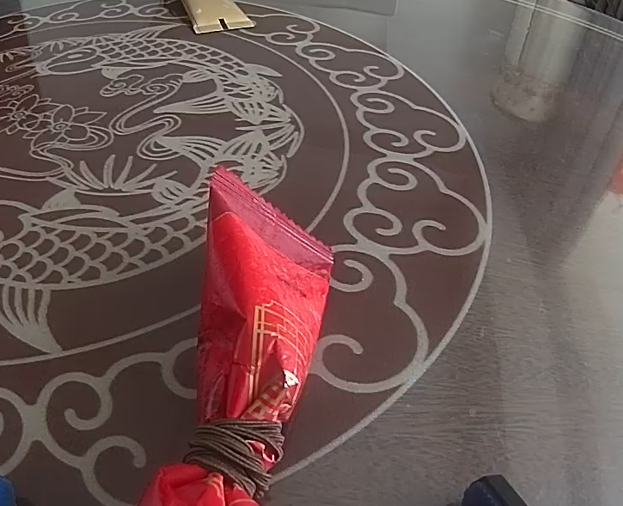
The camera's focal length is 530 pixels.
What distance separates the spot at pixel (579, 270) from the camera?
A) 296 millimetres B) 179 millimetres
B
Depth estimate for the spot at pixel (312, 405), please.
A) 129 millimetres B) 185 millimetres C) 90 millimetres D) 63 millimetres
A
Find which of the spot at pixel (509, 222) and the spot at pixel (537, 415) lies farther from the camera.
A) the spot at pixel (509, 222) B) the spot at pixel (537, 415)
A
